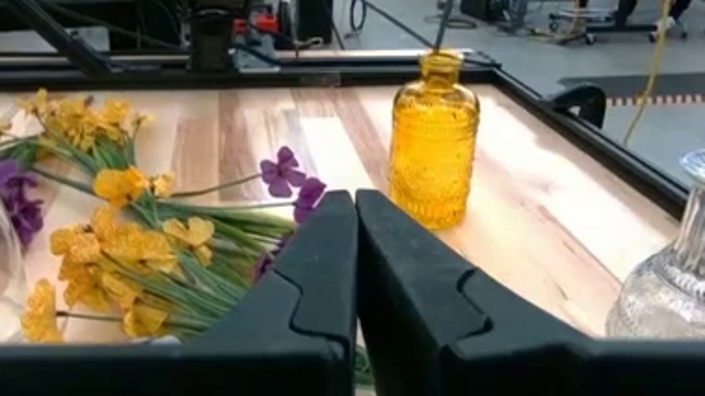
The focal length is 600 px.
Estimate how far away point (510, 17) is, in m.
4.149
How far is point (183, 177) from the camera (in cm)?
51.2
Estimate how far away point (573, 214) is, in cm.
47.8
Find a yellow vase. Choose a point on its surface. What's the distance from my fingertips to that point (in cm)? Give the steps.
Where the fingertips would meet: at (349, 218), depth ~ 10.9 cm
Yellow vase: at (434, 110), depth ~ 44.6 cm
Ahead = object depth - fingertip depth = 44.6 - 10.9 = 33.7 cm
Right of the fingertips ~ 9.5 cm
Down from the fingertips ~ -2.2 cm
Straight-line distance = sqrt(ahead**2 + right**2 + down**2) = sqrt(33.7**2 + 9.5**2 + (-2.2)**2) = 35.1 cm
